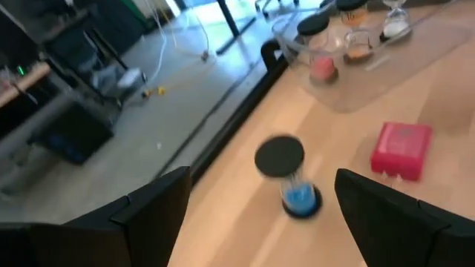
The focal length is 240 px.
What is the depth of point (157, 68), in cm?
327.8
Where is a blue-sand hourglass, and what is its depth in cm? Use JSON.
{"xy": [279, 156], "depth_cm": 21.6}
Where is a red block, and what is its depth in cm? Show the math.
Pixel: (399, 151)
Endpoints: (393, 176), (407, 123)
Apparent size = √((407 - 393)² + (176 - 123)²) = 55 px
Physical size ≈ 6.0 cm
Distance = focal length × physical size / apparent size = 240 × 6.0 / 55 = 26.2 cm
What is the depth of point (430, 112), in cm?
28.9
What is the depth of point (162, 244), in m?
0.08
